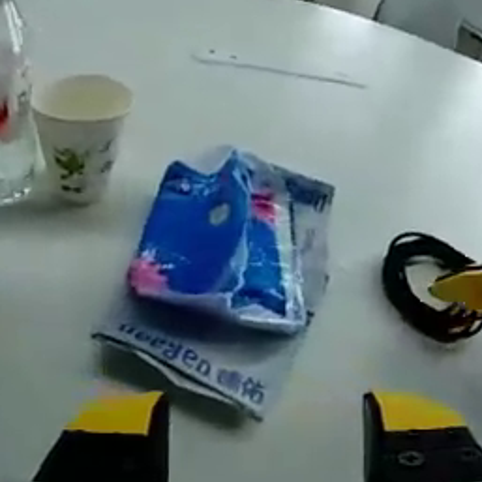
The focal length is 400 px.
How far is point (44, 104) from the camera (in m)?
0.234
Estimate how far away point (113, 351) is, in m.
0.209
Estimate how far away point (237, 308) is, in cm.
21.3
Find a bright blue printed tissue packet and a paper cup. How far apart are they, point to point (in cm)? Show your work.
Bright blue printed tissue packet: pixel (220, 254), depth ~ 24.0 cm
Paper cup: pixel (90, 141), depth ~ 23.7 cm
Offset in the image plane ~ 11.2 cm
Depth offset = 24.0 - 23.7 = 0.3 cm
Distance = sqrt(offset in the image plane**2 + depth offset**2) = sqrt(11.2**2 + 0.3**2) = 11.2 cm
